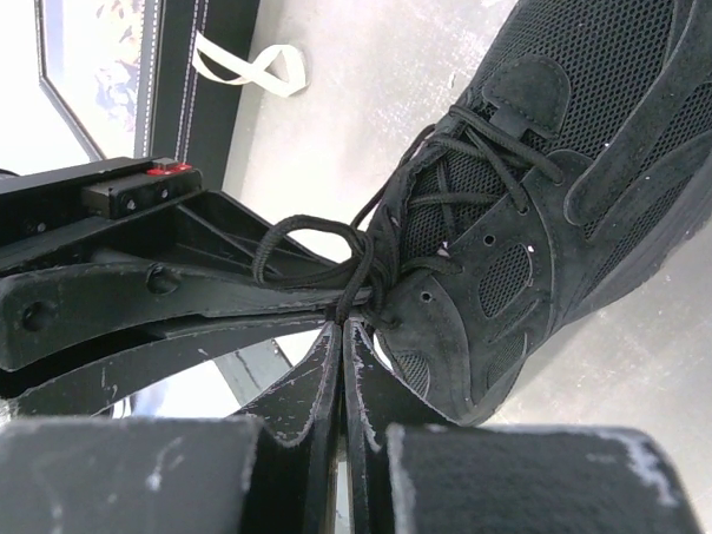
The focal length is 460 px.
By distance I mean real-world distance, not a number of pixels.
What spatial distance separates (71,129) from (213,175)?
23.1cm

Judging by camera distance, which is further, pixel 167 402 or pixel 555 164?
pixel 167 402

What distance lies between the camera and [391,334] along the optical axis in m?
0.18

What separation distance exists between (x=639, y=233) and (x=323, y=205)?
0.23 m

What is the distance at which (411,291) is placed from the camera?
0.563ft

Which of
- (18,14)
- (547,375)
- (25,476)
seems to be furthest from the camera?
(18,14)

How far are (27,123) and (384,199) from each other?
673 mm

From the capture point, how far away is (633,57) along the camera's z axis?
0.14 m

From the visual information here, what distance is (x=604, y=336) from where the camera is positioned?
225 millimetres

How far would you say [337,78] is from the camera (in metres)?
0.32

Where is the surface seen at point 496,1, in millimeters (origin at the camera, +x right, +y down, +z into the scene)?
(71, -134, 232)

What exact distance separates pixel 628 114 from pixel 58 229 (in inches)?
7.01

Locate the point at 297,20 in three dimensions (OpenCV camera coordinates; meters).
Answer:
(-0.043, -0.182, 0.338)

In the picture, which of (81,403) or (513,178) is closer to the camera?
(81,403)

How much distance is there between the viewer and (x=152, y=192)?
0.518 ft

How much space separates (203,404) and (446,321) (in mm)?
492

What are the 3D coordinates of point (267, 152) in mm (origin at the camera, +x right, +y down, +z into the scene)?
(-76, -98, 394)

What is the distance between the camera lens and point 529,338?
195mm

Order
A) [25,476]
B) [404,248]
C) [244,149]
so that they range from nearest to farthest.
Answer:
[25,476]
[404,248]
[244,149]

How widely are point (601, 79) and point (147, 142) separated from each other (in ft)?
1.14

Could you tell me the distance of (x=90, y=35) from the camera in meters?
0.45

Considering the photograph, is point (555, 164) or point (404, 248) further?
point (404, 248)

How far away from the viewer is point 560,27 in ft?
0.49
